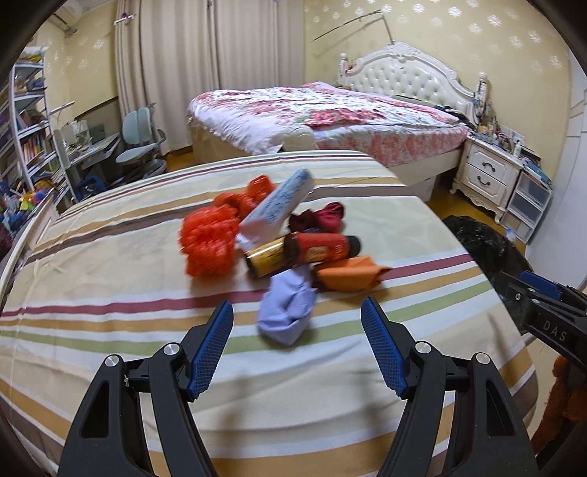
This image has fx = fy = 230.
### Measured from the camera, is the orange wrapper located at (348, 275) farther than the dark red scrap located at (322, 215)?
No.

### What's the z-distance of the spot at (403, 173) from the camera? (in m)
Roughly 1.007 metres from the viewpoint.

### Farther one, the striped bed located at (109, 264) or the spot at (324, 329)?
That's the striped bed located at (109, 264).

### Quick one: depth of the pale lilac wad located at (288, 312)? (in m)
It's 0.145 metres away.

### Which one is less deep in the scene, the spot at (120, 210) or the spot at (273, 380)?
I'd say the spot at (273, 380).

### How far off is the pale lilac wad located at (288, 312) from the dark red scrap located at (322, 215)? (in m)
The distance is about 0.100 metres.

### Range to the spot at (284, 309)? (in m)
Its depth is about 0.147 metres.

